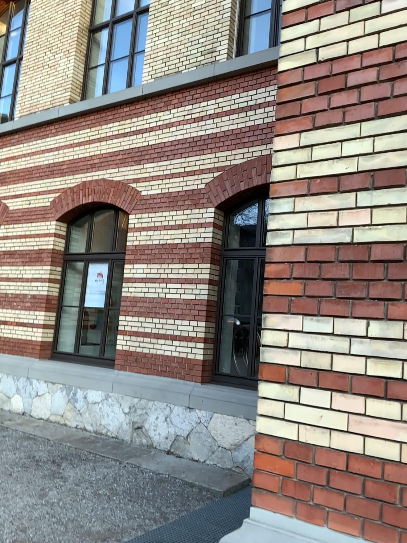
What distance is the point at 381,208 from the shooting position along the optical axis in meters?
1.84

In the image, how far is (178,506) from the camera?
446cm

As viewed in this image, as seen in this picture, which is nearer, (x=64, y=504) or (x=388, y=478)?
(x=388, y=478)

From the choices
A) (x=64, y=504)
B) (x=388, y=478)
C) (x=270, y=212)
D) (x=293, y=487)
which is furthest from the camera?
(x=64, y=504)

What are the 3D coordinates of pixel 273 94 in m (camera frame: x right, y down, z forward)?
(0.33, -0.84, 2.31)

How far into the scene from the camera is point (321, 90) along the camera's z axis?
81.1 inches

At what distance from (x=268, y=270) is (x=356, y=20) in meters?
1.10

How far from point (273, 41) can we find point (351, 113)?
0.59 meters

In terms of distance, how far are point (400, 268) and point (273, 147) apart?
790mm

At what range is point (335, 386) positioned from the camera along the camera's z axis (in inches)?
72.9

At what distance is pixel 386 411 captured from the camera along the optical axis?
1731 millimetres

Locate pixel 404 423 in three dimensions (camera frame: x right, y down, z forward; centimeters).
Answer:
(69, 52, 169)

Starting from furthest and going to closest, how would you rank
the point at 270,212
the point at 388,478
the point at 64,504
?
the point at 64,504 > the point at 270,212 > the point at 388,478

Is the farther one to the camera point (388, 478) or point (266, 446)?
point (266, 446)

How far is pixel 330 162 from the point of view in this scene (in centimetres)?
199

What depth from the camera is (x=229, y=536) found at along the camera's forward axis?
1940 millimetres

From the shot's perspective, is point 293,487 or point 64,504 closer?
point 293,487

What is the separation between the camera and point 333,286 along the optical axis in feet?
6.29

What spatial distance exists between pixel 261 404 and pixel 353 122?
1204mm

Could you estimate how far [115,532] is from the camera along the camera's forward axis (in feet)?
13.4

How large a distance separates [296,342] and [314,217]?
511 mm

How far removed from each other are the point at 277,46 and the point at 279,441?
173cm

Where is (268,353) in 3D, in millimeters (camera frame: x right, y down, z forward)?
(268, 340, 2032)
